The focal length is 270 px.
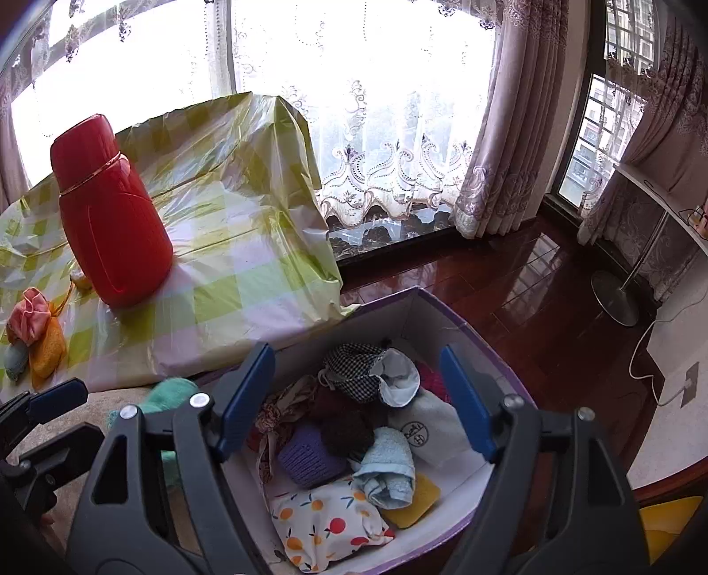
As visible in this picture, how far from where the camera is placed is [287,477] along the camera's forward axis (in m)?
0.252

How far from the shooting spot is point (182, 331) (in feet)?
0.789

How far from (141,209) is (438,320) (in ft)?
1.261

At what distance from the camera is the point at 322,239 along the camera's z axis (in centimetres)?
32.3

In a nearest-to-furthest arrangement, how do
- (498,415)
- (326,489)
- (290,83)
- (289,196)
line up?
(498,415)
(326,489)
(289,196)
(290,83)

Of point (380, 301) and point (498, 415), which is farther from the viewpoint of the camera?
point (380, 301)

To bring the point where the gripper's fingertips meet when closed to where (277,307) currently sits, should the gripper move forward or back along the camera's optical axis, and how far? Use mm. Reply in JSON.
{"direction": "forward", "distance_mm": 140}

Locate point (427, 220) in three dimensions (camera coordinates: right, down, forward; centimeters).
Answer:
(35.3, -27.6, 133.7)

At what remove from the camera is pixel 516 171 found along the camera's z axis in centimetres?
97.9

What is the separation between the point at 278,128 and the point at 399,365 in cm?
35.5

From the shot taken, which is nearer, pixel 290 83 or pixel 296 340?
pixel 296 340

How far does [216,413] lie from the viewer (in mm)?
68

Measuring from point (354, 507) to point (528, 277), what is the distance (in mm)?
1357

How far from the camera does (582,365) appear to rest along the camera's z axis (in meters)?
0.837

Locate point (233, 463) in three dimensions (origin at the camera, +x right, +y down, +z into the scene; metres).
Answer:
(-0.145, 0.220, 0.235)

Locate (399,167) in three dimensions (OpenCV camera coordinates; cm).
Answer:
(16.3, -42.5, 101.3)

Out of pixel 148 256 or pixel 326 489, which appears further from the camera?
pixel 148 256

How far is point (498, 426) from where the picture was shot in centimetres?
6.7

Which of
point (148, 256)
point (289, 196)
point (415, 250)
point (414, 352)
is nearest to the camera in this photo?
point (148, 256)

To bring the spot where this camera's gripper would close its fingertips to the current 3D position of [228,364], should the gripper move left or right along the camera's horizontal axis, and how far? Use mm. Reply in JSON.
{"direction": "left", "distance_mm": 127}

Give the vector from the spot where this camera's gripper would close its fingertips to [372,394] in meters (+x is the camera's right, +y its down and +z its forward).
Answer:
(0.014, 0.094, 0.148)

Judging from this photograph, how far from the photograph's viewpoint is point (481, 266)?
4.125 feet

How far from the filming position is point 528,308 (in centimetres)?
107.3

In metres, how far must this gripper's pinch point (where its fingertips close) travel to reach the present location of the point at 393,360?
0.177

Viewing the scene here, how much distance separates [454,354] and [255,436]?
288 millimetres

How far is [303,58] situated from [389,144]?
45.7 centimetres

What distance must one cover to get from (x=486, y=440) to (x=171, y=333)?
0.295 meters
